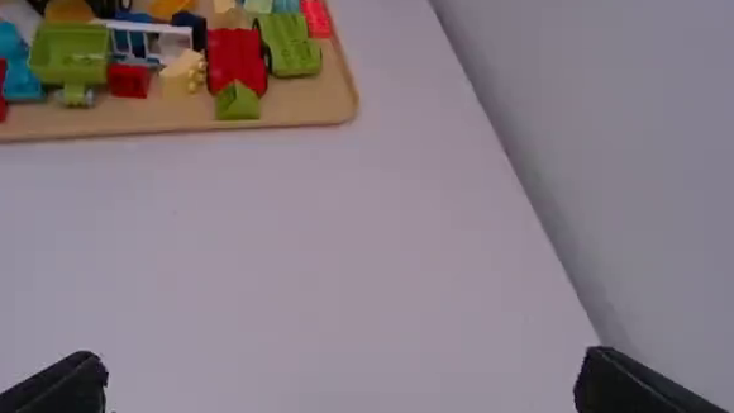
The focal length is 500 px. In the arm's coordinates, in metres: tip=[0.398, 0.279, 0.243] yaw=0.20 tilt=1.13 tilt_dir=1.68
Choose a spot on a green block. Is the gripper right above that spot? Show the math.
Green block: pixel (236, 101)
Spot straight below the gripper: below the image
Offset right in the image ≈ -0.063 m
Offset up in the image ≈ 0.340 m
Image right, in the arm's axes = (cos(yaw), sin(yaw)) = (cos(0.20), sin(0.20)) = (0.980, 0.199)
Image up, in the arm's axes = (-sin(yaw), cos(yaw)) = (-0.199, 0.980)
Move = offset right × image right + offset up × image up = -0.063 × (0.980, 0.199) + 0.340 × (-0.199, 0.980) = (-0.129, 0.321) m
Goal = tip + move = (0.398, 0.279) + (-0.129, 0.321) = (0.269, 0.600) m
Length of the move = √((-0.129)² + 0.321²) = 0.346 m
Lined up (within 0.02 m)? 0.346 ≥ 0.02, so no
